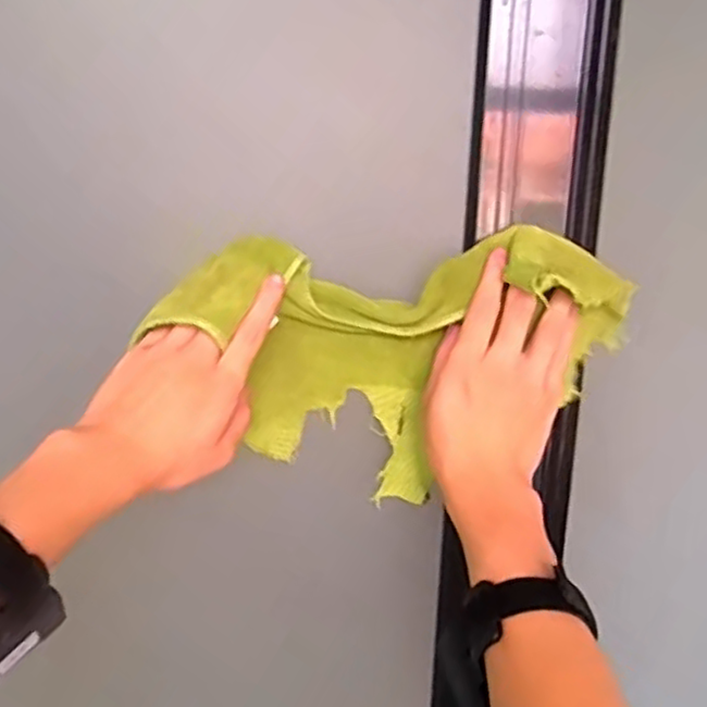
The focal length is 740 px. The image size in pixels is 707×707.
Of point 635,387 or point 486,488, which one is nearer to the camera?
point 486,488

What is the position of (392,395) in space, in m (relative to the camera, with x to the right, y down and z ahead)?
(0.026, 0.029, 0.500)

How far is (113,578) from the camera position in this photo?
78.9cm

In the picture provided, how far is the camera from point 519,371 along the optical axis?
459 mm

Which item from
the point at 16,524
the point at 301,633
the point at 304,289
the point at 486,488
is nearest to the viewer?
the point at 16,524

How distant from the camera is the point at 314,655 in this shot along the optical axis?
0.748 meters

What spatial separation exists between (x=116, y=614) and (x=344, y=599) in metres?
0.244

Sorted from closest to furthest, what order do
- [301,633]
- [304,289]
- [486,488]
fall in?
[486,488], [304,289], [301,633]

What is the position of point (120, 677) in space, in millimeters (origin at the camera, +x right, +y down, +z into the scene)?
(-243, 337, 759)

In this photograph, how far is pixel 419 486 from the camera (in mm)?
511

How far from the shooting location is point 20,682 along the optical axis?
745 millimetres

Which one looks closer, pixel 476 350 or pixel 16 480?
pixel 16 480

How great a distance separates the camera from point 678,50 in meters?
0.823

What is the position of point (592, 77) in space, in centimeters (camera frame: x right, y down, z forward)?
(15.8, -18.2, 49.3)

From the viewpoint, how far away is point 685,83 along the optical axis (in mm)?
820

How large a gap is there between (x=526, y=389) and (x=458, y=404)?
0.046 meters

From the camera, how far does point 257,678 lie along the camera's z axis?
2.480 feet

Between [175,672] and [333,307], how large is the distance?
1.632ft

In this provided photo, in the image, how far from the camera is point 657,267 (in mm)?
812

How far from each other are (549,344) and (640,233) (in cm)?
43.6

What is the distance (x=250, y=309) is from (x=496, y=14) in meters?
0.235

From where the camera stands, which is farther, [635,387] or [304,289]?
[635,387]
